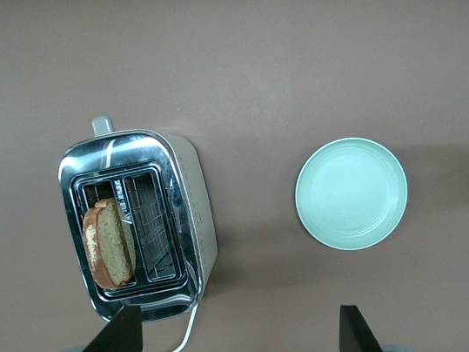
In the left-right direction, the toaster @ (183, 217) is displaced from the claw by 9.1cm left.
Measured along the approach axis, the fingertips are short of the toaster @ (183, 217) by 26.4cm.
